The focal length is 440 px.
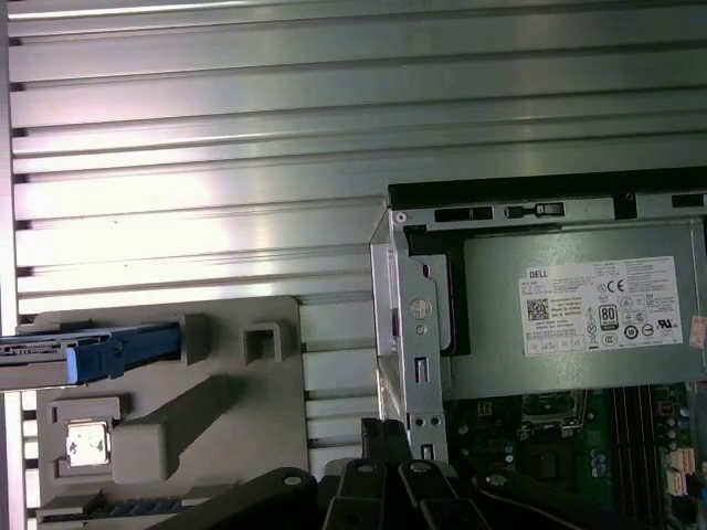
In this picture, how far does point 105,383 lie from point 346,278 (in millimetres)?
214

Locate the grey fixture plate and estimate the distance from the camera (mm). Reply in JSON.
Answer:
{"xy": [222, 443], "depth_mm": 355}

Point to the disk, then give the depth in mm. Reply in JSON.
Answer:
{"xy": [105, 351], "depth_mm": 220}

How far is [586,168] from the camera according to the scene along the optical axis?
375mm

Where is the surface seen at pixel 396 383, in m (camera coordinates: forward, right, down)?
(0.251, 0.024, 0.065)

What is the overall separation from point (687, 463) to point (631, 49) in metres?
0.348

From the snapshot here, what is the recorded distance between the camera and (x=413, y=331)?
0.193 meters

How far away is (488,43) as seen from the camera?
37.8 centimetres

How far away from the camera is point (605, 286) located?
0.210m

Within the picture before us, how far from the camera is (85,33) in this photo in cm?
37.5

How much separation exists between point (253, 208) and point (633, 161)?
331 millimetres

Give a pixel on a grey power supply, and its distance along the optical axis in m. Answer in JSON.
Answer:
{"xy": [574, 320], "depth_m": 0.209}

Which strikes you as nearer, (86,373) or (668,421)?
(86,373)

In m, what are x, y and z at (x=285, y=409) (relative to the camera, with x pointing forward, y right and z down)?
(0.357, -0.056, 0.113)

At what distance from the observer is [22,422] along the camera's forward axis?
358 millimetres

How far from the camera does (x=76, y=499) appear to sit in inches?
13.31

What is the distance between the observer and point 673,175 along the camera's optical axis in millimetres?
202

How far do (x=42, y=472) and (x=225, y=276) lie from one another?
21.5 centimetres

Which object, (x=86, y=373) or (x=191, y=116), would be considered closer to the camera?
(x=86, y=373)

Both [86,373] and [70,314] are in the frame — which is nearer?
[86,373]
